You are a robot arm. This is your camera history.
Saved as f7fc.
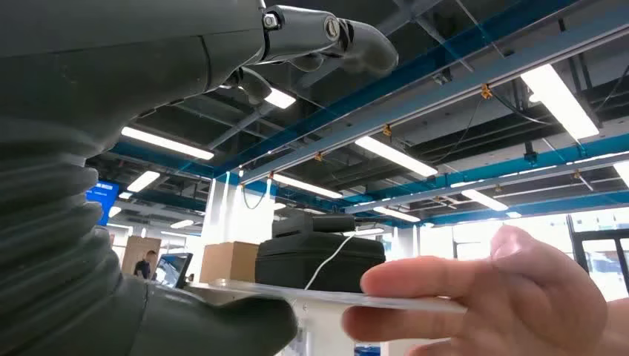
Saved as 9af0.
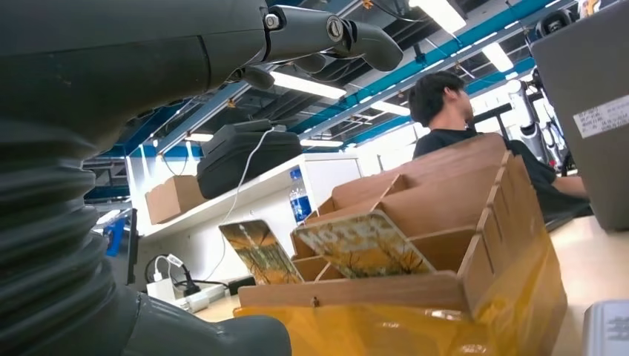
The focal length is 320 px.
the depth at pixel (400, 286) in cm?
15.2 cm

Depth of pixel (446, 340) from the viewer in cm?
13.8 cm

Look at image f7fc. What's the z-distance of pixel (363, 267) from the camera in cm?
61.7 cm

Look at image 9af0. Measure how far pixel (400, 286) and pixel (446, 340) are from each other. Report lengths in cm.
2.9 cm

